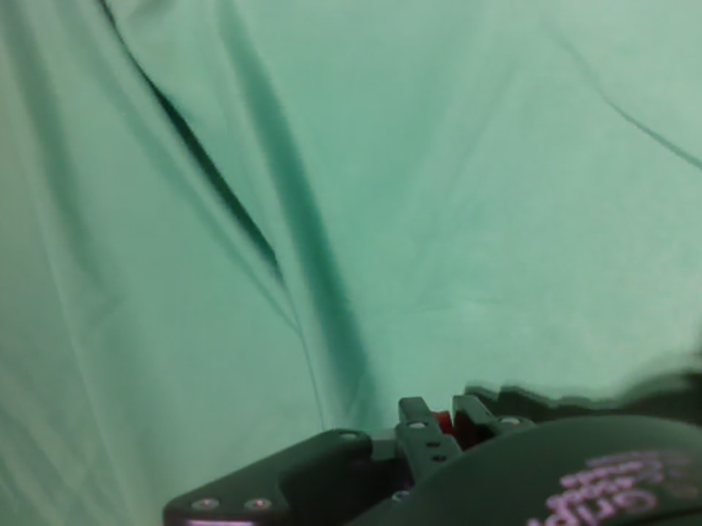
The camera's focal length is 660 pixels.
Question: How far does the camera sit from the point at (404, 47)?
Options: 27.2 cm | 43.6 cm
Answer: 27.2 cm

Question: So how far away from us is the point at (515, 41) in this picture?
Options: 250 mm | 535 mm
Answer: 250 mm

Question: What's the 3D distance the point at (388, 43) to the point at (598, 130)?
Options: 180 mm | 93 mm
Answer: 93 mm

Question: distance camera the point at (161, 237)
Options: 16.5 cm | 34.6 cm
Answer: 34.6 cm

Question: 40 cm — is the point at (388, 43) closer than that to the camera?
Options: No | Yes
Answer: Yes

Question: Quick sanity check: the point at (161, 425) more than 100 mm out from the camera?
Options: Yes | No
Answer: Yes

